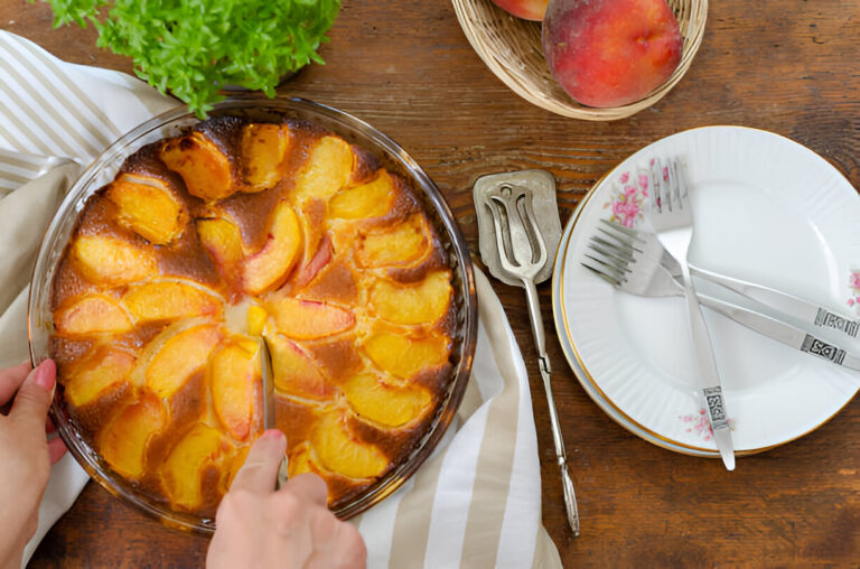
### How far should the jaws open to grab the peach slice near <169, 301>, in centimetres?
2.4

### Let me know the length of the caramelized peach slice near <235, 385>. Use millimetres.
61

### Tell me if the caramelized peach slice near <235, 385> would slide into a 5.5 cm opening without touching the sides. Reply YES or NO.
YES

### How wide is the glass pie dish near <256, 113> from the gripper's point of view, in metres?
0.282

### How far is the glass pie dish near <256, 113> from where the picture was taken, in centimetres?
62.0

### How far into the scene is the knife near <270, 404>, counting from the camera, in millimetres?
581

